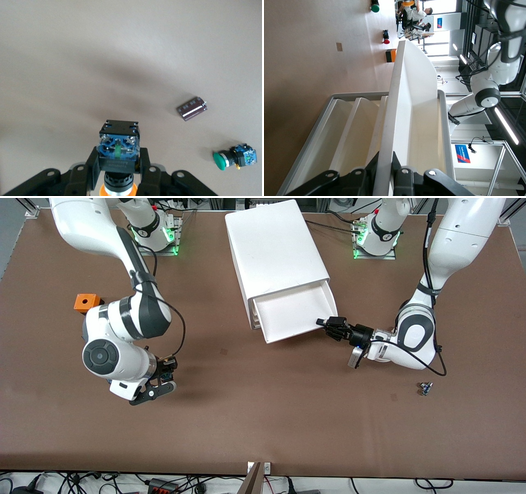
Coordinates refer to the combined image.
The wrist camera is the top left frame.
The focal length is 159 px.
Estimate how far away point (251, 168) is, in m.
0.37
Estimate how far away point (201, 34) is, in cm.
29.9
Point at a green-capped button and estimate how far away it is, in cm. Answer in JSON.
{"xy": [223, 161], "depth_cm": 33.9}
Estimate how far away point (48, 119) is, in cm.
35.7
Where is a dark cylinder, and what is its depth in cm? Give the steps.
Location: (192, 108)
Opposite edges: (179, 115), (204, 101)
Span in the image = √((204 - 179)² + (115 - 101)²) = 29 px
Real span ≈ 5.4 cm
Distance = focal length · real span / span in the image = 159 · 5.4 / 29 = 29.6 cm
